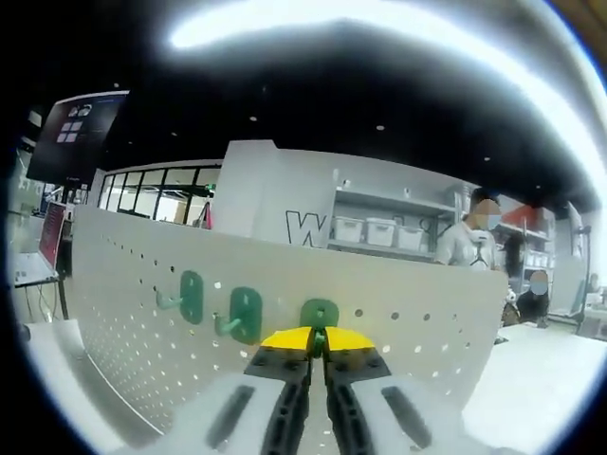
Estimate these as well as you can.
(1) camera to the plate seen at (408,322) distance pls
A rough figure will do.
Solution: 12 centimetres
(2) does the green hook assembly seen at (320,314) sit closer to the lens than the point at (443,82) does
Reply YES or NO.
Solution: YES
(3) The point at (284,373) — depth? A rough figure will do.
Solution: 6 centimetres
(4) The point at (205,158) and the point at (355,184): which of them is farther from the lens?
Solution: the point at (205,158)
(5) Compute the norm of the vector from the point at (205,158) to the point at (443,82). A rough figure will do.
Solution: 391 centimetres
